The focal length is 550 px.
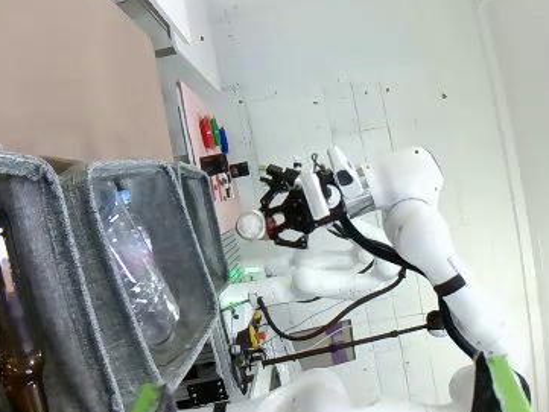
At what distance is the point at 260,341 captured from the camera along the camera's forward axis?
8.434ft

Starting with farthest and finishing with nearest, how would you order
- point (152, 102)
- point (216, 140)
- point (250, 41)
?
point (250, 41), point (216, 140), point (152, 102)

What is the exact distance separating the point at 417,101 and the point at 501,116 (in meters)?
0.592

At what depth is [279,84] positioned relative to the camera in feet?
12.170

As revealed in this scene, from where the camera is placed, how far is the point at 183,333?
68.2cm

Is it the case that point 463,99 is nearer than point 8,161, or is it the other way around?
point 8,161

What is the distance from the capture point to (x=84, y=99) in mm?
697

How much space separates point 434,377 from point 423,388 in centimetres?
10.7

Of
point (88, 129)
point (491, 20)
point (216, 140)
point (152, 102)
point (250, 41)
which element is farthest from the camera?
point (250, 41)

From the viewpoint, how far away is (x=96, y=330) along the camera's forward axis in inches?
15.64

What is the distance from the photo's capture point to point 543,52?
280.8cm

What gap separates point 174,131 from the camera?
6.875ft

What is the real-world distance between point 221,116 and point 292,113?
48.1 centimetres

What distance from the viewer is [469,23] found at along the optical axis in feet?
11.856

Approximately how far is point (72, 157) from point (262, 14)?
3.362m

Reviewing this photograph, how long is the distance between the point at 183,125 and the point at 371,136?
1888 millimetres

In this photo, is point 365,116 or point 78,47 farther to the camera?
point 365,116

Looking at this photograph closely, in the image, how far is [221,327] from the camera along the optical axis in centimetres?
212.0

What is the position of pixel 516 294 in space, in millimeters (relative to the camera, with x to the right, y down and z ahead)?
(1686, 605, 3563)

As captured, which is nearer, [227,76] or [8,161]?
[8,161]

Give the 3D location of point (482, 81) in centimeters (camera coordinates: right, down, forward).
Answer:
(144.4, -88.6, 360.5)

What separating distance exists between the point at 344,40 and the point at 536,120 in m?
1.404

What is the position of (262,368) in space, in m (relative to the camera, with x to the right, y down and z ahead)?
(-0.061, 0.759, 2.503)
